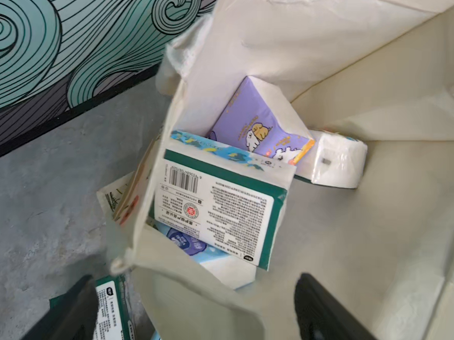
Q1. Could you work out how far sideways the hand has to go to line up with the purple pack? Answer in a sentence.
A1. Relative to the jaws, the side-to-side position of the purple pack is 0.052m to the right.

Q2. Estimate how much forward motion is left before the fingertips draw even with the purple pack. Answer in a sentence.
A2. Along the gripper's pointing direction, the purple pack lies ahead of the fingertips by 0.132m.

